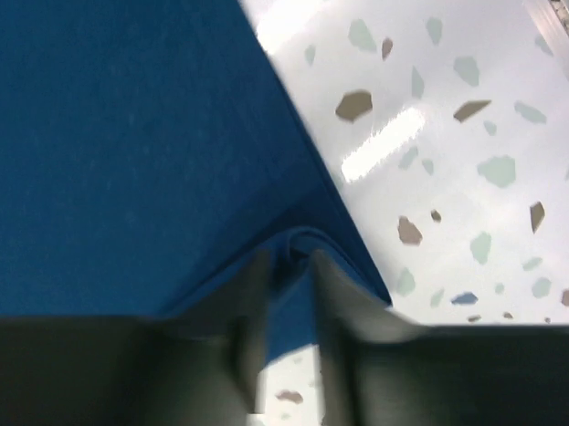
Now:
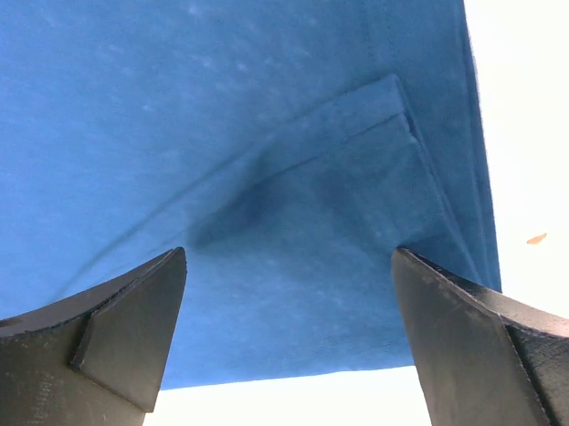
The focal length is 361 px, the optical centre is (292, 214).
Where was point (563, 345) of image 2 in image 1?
on the gripper
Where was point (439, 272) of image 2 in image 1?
on the gripper
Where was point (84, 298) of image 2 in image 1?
on the gripper
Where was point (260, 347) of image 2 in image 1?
hidden
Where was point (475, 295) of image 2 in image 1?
on the gripper
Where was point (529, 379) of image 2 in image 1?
on the gripper
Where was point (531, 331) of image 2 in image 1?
on the gripper
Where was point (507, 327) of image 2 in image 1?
on the gripper
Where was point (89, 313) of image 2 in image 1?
on the gripper
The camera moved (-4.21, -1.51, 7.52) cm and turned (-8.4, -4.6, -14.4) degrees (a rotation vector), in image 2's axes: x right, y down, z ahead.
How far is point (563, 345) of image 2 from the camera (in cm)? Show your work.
In image 1: it moves with the camera, so can't triangulate
Depth ≈ 5.7 cm
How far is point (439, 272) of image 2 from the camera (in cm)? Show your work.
In image 1: it moves with the camera, so can't triangulate
Depth ≈ 11.4 cm
